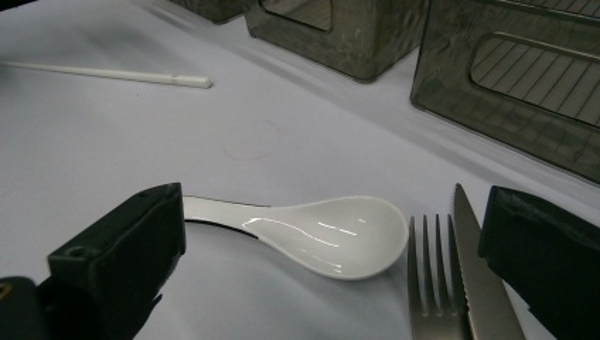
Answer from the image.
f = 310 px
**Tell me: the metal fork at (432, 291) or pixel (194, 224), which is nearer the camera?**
the metal fork at (432, 291)

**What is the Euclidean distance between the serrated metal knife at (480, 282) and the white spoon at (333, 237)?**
2.6 inches

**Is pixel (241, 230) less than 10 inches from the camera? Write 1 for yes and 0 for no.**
1

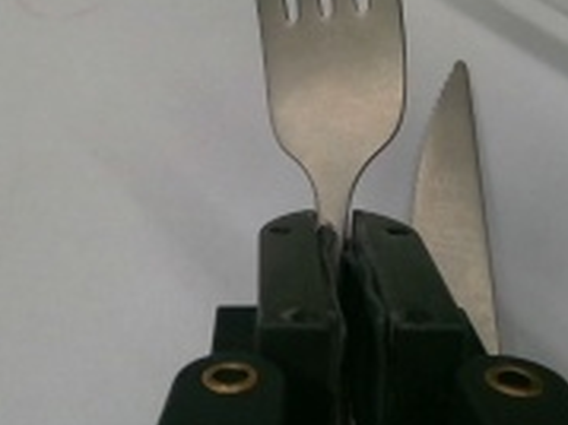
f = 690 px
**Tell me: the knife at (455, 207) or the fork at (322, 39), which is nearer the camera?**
the fork

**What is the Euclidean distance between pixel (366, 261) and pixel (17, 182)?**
4.9 inches

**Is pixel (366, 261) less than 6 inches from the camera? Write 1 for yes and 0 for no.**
1

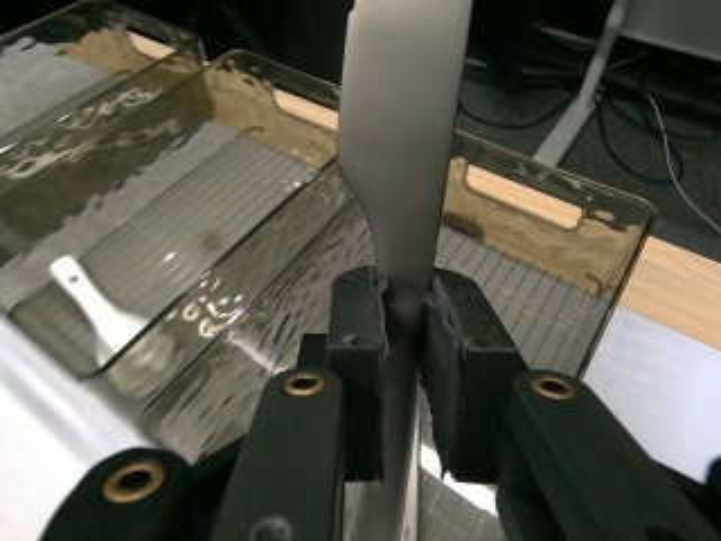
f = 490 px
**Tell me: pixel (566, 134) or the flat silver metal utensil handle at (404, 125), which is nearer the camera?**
the flat silver metal utensil handle at (404, 125)

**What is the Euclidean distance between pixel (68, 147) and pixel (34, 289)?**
4.1 inches

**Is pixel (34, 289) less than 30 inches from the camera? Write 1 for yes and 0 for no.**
1

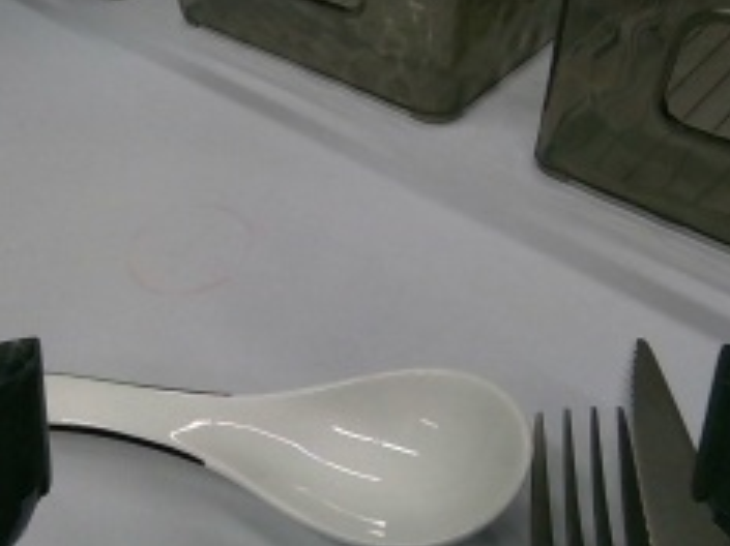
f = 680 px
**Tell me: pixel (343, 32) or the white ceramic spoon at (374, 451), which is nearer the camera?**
the white ceramic spoon at (374, 451)

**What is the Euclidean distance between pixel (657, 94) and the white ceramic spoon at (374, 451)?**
4.6 inches

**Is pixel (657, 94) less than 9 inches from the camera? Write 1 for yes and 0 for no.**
1

